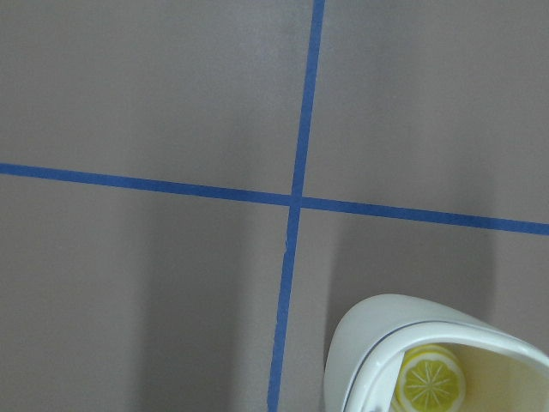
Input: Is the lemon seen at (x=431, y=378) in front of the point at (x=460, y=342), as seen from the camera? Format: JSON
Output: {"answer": false}
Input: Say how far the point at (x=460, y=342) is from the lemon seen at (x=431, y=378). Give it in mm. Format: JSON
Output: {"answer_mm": 140}
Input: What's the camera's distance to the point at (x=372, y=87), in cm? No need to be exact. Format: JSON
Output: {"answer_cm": 36}
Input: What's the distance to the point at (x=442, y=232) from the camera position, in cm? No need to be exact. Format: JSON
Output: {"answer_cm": 36}
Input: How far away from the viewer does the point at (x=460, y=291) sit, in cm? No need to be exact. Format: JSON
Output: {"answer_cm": 35}
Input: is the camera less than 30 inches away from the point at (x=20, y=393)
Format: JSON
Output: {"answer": true}
